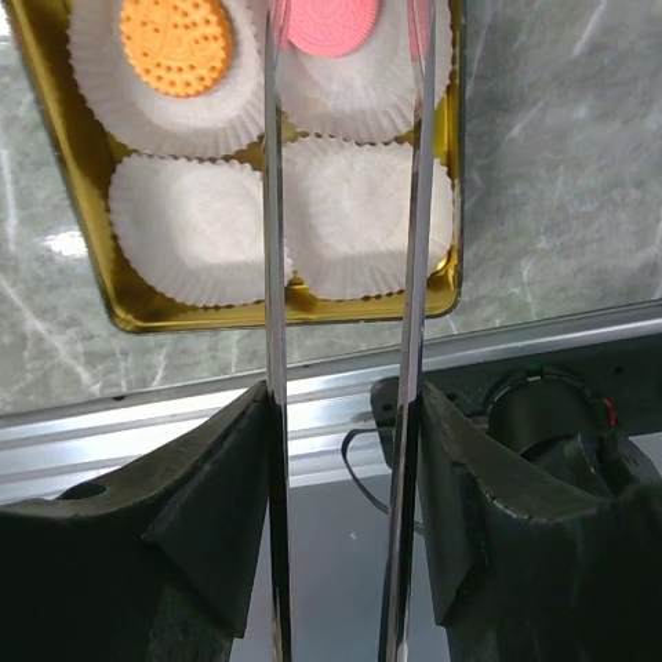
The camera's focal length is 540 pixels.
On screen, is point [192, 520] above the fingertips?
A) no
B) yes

A

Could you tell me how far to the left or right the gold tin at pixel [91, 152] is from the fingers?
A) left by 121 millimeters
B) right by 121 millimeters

A

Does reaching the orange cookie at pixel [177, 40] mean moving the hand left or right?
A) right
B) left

B

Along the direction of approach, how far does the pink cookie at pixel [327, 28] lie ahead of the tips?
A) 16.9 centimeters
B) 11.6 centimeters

A

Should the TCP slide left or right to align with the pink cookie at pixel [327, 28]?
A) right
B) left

B

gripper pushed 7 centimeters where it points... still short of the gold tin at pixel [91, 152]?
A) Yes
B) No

A

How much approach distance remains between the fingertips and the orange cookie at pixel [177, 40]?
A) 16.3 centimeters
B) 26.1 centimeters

A

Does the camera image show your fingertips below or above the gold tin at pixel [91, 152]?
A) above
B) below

B

